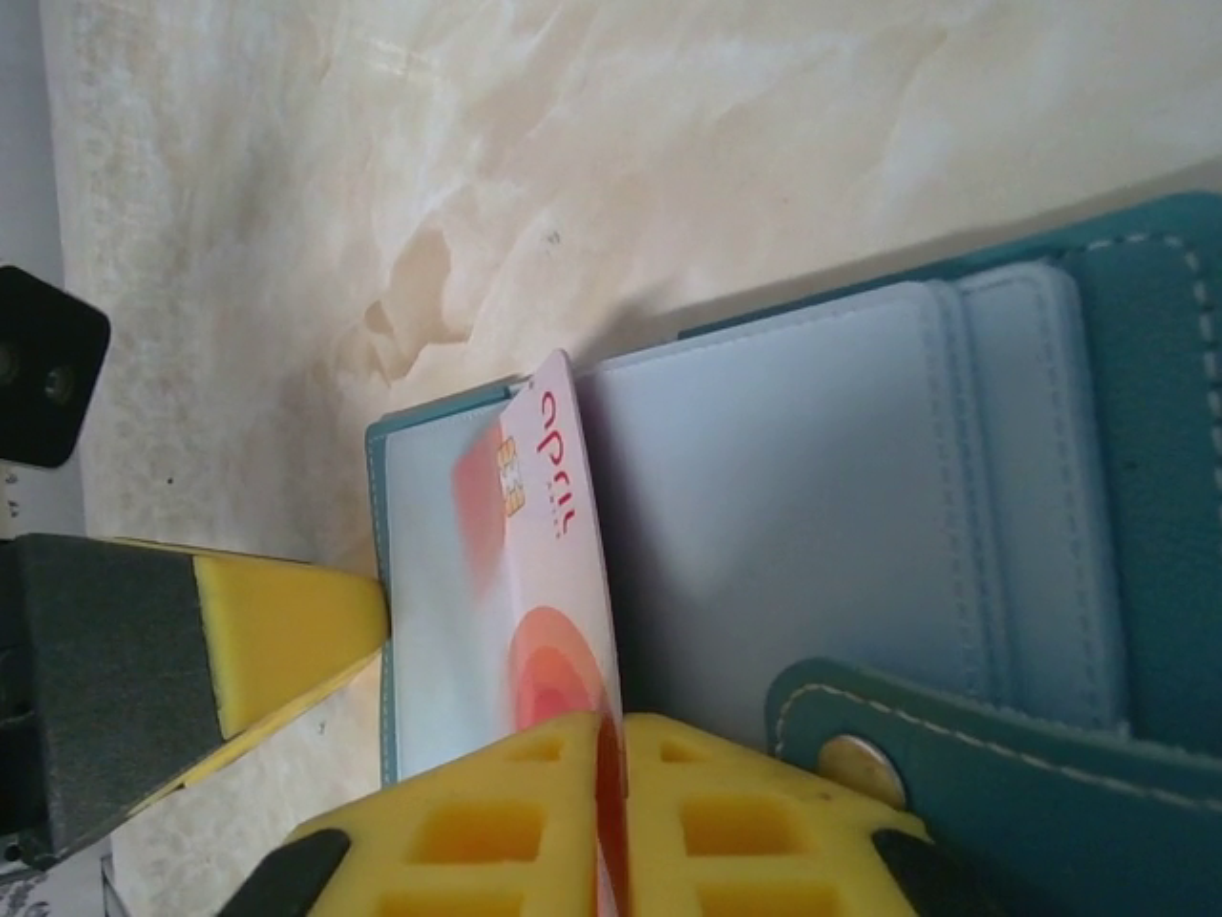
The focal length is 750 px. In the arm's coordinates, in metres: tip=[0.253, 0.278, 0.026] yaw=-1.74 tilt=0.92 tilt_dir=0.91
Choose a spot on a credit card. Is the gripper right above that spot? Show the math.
Credit card: pixel (554, 554)
Going straight down, the gripper lands at: (710, 713)
Error right in the picture: about -0.018 m
Error up in the picture: about 0.021 m
Picture right, in the arm's axes = (cos(yaw), sin(yaw)) = (cos(-1.74), sin(-1.74)) = (-0.168, -0.986)
Picture up, in the arm's axes = (-sin(yaw), cos(yaw)) = (0.986, -0.168)
Move = error right * picture right + error up * picture up = -0.018 * (-0.168, -0.986) + 0.021 * (0.986, -0.168) = (0.024, 0.014) m
Target = tip + move = (0.253, 0.278) + (0.024, 0.014) = (0.277, 0.292) m
Length of the move = sqrt(0.024^2 + 0.014^2) = 0.028 m
Lined up (within 0.02 m)? 0.028 >= 0.02, so no
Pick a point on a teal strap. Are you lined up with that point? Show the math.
Teal strap: pixel (993, 765)
Going straight down, the gripper lands at: (710, 713)
Error right in the picture: about 0.044 m
Error up in the picture: about 0.013 m, ignoring height (the point only appears below the landing spot because of the viewpoint)
Picture right, in the arm's axes = (cos(yaw), sin(yaw)) = (cos(-1.74), sin(-1.74)) = (-0.168, -0.986)
Picture up, in the arm's axes = (-sin(yaw), cos(yaw)) = (0.986, -0.168)
Move = error right * picture right + error up * picture up = 0.044 * (-0.168, -0.986) + 0.013 * (0.986, -0.168) = (0.005, -0.046) m
Target = tip + move = (0.253, 0.278) + (0.005, -0.046) = (0.258, 0.232) m
Length of the move = sqrt(0.005^2 + (-0.046)^2) = 0.046 m
Lined up (within 0.02 m)? 0.046 >= 0.02, so no
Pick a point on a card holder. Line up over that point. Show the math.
Card holder: pixel (802, 497)
Going straight down, the gripper lands at: (710, 713)
Error right in the picture: about 0.021 m
Error up in the picture: about 0.032 m
Picture right, in the arm's axes = (cos(yaw), sin(yaw)) = (cos(-1.74), sin(-1.74)) = (-0.168, -0.986)
Picture up, in the arm's axes = (-sin(yaw), cos(yaw)) = (0.986, -0.168)
Move = error right * picture right + error up * picture up = 0.021 * (-0.168, -0.986) + 0.032 * (0.986, -0.168) = (0.028, -0.026) m
Target = tip + move = (0.253, 0.278) + (0.028, -0.026) = (0.281, 0.252) m
Length of the move = sqrt(0.028^2 + (-0.026)^2) = 0.038 m
Already lined up (within 0.02 m)? 0.038 >= 0.02, so no
